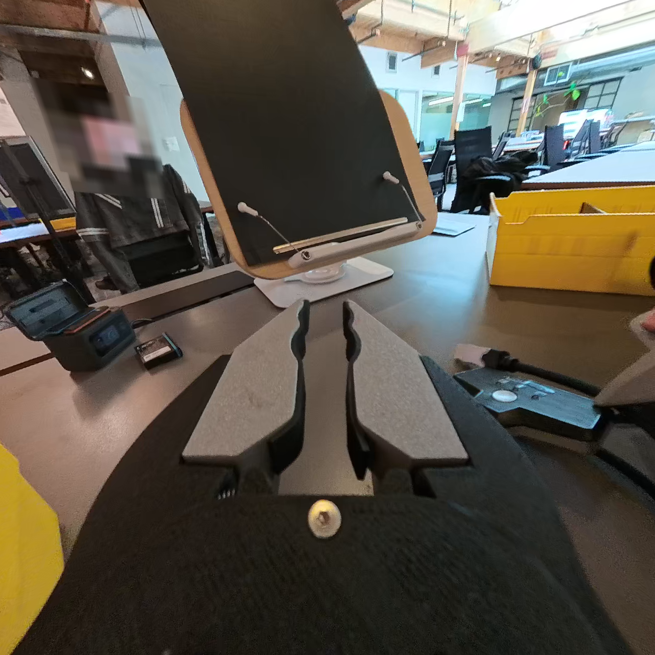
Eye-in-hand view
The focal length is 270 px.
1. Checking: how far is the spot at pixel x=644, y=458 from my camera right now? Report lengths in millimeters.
182 mm
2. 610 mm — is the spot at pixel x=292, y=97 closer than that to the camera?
yes
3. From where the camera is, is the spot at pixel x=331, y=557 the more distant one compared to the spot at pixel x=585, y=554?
no
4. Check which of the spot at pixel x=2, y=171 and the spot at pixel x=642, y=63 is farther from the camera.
the spot at pixel x=642, y=63
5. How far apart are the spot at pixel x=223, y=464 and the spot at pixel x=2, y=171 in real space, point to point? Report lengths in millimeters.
1918 mm
